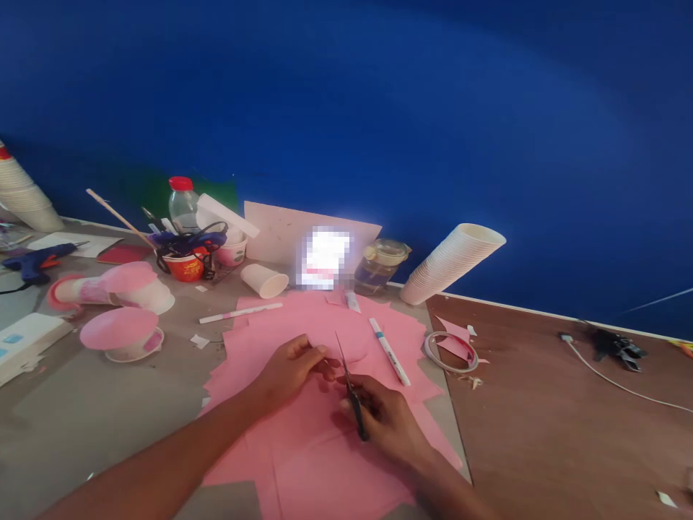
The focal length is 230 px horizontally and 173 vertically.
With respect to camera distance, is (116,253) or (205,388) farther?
(116,253)

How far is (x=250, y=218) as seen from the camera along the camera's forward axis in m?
0.43

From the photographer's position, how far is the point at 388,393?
276mm

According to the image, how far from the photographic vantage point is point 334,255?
447mm

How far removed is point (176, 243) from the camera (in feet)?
1.08

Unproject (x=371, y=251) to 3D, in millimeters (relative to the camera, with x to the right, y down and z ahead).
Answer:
(40, -20, 410)

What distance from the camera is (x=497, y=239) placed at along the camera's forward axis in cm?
36.8

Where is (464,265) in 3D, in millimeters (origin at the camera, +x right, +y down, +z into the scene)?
(185, 12, 401)

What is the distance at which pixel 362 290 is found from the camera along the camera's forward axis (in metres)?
0.50

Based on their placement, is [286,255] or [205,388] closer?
[205,388]

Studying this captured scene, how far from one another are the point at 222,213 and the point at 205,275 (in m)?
0.17

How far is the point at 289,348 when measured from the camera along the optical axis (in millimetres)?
291

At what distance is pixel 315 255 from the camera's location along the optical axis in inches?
17.40

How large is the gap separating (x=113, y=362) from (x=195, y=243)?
0.24 m

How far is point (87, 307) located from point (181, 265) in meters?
0.17

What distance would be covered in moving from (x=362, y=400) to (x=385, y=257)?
0.27m

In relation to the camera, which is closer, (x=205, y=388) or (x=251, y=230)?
(x=205, y=388)

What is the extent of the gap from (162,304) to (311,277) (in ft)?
0.86

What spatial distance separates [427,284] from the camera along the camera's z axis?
1.477 ft

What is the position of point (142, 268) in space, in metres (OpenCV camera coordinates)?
(-0.292, 0.016, 0.290)

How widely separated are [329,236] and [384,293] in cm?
21.2
